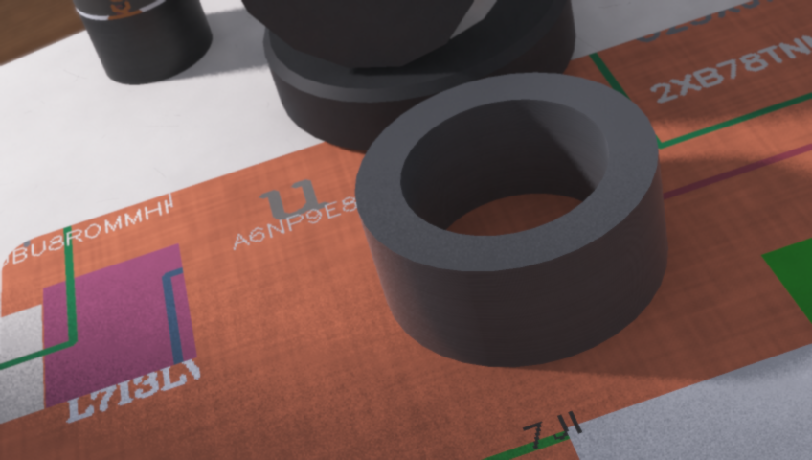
Straight-line distance, the surface at (321, 172) to the surface at (131, 300): ten centimetres.
The estimated distance from the surface at (539, 356) to the surface at (675, 427) is five centimetres.
In the comparison between the surface at (539, 356) and the surface at (131, 300), the closer to the camera is the surface at (539, 356).
The camera's distance to the surface at (675, 427) comes out to forty centimetres.
From where the picture was taken, the surface at (323, 331) is about forty-seven centimetres away.
From where the picture was taken, the surface at (277, 44) is about fifty-six centimetres away.
For the surface at (529, 347) versus the surface at (321, 172), closer to the camera is the surface at (529, 347).
In the real scene, the surface at (529, 347) and the surface at (277, 44) are separated by twenty-one centimetres, point to point.
